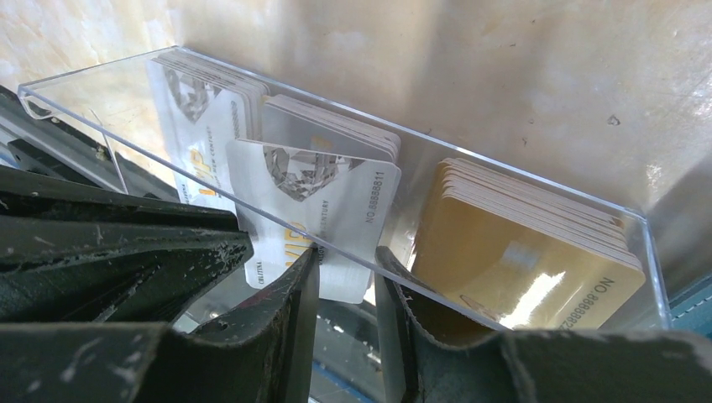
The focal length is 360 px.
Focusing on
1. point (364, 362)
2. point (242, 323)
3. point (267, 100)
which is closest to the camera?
point (242, 323)

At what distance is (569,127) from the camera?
10.2 centimetres

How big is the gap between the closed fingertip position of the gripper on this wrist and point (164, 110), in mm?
103

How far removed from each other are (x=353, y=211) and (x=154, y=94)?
0.104 meters

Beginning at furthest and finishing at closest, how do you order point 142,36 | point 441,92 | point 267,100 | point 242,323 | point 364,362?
point 364,362
point 142,36
point 267,100
point 441,92
point 242,323

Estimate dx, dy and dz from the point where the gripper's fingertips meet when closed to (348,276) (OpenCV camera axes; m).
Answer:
(0.001, 0.011, 0.008)

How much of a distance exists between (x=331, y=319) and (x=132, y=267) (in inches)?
5.71

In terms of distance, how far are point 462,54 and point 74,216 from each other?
12.0 cm

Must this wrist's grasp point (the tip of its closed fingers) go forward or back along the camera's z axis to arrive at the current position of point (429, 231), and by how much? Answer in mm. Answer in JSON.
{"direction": "back", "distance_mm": 35}

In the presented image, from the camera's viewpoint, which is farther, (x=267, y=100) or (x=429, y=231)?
(x=267, y=100)

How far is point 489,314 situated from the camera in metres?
0.120

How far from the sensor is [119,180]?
28.2 centimetres

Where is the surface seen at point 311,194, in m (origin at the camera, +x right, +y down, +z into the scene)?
(-0.016, -0.003, 0.129)

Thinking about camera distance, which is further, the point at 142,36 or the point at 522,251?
the point at 142,36

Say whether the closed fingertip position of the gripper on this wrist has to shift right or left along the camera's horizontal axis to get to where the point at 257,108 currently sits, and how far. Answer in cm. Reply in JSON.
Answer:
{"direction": "left", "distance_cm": 3.3}

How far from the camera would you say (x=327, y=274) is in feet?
0.516

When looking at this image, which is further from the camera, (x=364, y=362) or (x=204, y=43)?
(x=364, y=362)

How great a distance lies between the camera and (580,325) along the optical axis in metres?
0.105

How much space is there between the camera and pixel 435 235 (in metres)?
0.113

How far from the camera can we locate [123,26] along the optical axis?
0.171m

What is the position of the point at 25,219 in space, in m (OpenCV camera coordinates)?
(-0.077, 0.004, 0.084)

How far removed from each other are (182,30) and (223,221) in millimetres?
85

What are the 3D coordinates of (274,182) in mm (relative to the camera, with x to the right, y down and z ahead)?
(-29, -8, 130)

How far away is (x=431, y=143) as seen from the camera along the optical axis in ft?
0.406

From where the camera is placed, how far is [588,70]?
9.3cm

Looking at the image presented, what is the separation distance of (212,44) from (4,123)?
11.68 inches

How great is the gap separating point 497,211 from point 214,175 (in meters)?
0.126
